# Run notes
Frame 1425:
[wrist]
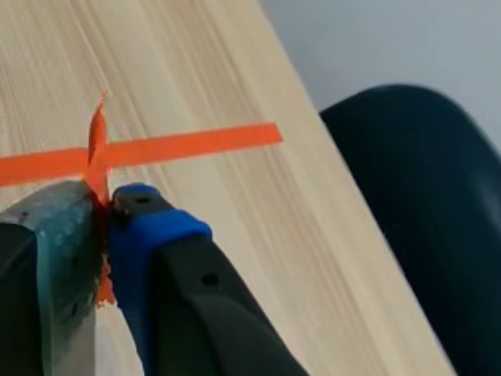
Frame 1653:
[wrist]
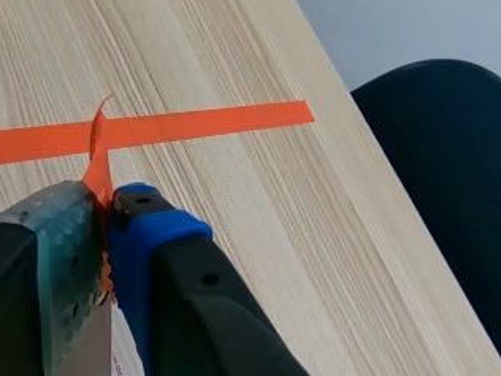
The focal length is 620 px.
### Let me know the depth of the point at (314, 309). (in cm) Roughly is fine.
About 39 cm

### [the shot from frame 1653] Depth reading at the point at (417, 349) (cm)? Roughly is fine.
About 43 cm

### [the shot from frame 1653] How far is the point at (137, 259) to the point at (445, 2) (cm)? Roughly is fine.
About 104 cm

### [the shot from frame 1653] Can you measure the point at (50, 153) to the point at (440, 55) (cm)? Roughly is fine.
About 94 cm

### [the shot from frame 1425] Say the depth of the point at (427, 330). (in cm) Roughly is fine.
About 54 cm

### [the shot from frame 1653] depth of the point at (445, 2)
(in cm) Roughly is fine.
About 104 cm

